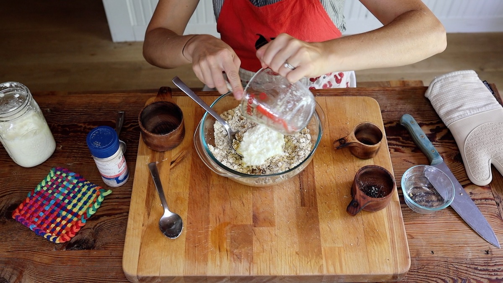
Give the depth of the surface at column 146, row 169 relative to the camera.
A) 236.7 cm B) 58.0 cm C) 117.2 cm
C) 117.2 cm
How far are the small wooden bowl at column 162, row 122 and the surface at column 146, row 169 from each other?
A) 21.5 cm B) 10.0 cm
B) 10.0 cm
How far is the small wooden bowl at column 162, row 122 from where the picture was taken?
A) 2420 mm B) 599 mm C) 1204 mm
C) 1204 mm
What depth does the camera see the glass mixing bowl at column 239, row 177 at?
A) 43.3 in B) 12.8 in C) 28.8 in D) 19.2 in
A) 43.3 in
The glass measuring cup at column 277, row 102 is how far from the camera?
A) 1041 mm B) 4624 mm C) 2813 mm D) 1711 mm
A) 1041 mm
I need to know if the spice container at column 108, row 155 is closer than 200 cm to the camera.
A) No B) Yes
B) Yes
